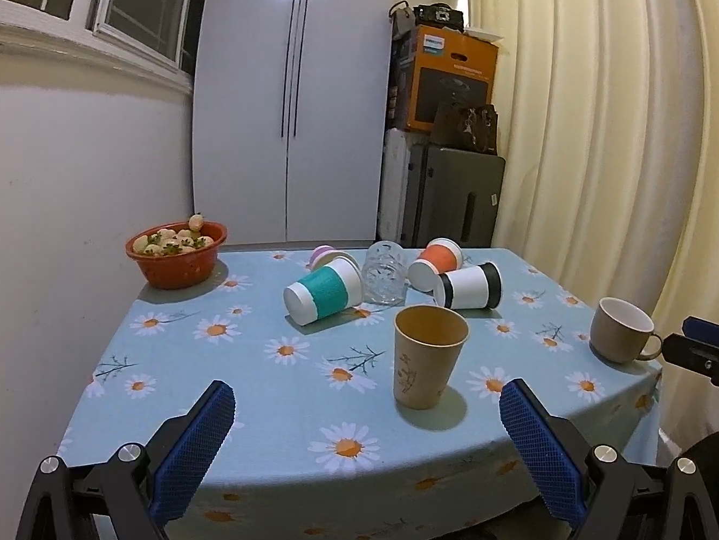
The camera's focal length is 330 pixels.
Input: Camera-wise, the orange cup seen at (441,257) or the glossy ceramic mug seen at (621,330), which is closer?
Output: The glossy ceramic mug is the nearer one.
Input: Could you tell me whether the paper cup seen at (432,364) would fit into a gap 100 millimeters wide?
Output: Yes
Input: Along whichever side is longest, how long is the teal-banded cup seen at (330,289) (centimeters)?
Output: Estimated 10.7 centimeters.
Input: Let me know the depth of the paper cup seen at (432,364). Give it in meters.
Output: Its depth is about 0.282 meters.
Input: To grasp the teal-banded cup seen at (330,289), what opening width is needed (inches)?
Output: My estimate is 2.4 inches.
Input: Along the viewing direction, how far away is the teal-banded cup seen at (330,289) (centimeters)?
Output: Roughly 42.2 centimeters.
